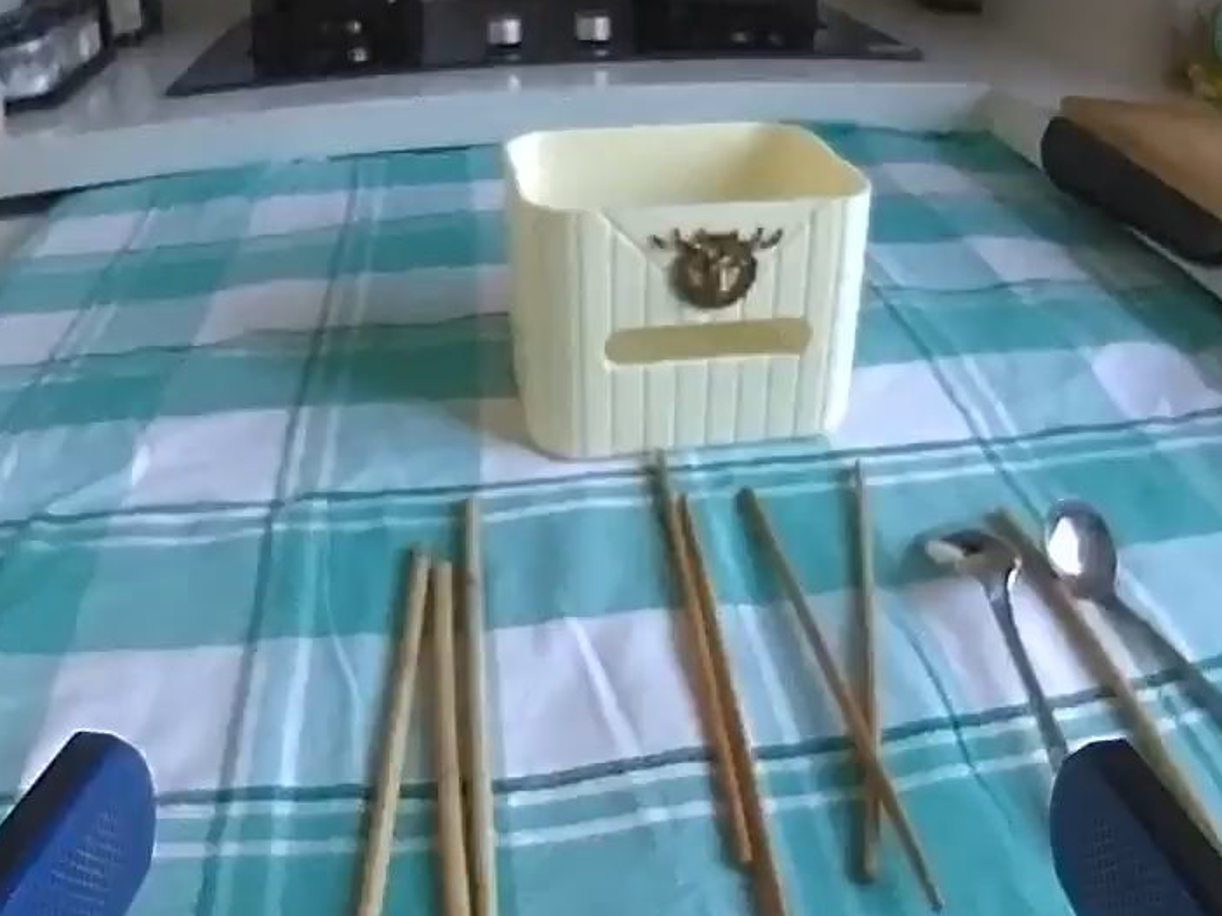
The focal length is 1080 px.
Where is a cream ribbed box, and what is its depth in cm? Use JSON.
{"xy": [687, 273], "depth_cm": 46.3}
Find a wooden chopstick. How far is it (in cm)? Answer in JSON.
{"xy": [416, 588], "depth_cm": 42.5}
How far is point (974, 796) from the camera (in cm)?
33.0
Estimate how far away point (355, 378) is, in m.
0.57
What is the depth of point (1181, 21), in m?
0.98
